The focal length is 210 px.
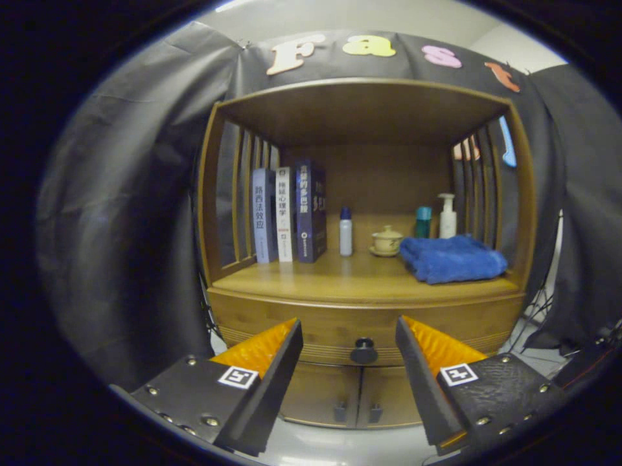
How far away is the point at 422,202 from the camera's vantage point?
55.9 cm

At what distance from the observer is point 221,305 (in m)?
0.323

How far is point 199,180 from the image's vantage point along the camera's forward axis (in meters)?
0.333

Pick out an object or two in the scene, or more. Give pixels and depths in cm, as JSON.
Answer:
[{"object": "white bottle", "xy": [346, 232], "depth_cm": 53.2}, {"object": "lidded cup", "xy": [387, 241], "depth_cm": 48.8}, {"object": "teal bottle", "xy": [423, 222], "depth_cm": 49.2}, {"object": "wooden cabinet", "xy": [256, 317], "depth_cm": 30.5}, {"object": "drawer", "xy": [321, 336], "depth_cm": 28.1}, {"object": "countertop", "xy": [334, 278], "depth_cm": 36.1}]

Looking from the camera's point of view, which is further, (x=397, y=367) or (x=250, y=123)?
(x=250, y=123)

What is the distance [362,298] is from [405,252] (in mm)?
187

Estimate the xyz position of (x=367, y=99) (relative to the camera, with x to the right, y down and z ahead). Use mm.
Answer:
(91, -292, 316)

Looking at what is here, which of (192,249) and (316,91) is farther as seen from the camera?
(192,249)

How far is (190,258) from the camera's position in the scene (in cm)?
67.7

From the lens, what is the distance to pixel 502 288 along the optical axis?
224mm

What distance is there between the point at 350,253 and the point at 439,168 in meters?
0.406

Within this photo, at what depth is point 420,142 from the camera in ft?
1.643

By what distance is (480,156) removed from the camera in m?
0.337

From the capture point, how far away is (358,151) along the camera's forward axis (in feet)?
1.942

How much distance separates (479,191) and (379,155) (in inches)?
12.47

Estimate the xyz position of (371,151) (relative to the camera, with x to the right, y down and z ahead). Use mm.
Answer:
(173, -286, 582)

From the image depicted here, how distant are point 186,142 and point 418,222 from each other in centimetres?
87.1

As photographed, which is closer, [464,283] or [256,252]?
[464,283]
